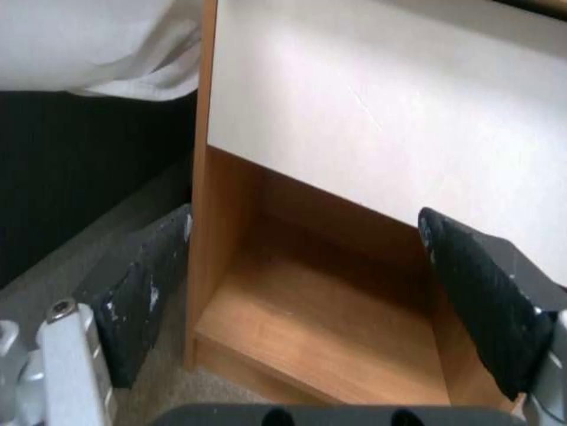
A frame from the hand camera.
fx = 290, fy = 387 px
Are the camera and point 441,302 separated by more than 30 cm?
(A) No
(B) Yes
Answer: B
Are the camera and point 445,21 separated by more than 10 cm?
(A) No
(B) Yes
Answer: B
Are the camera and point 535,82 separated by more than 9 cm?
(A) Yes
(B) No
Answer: A
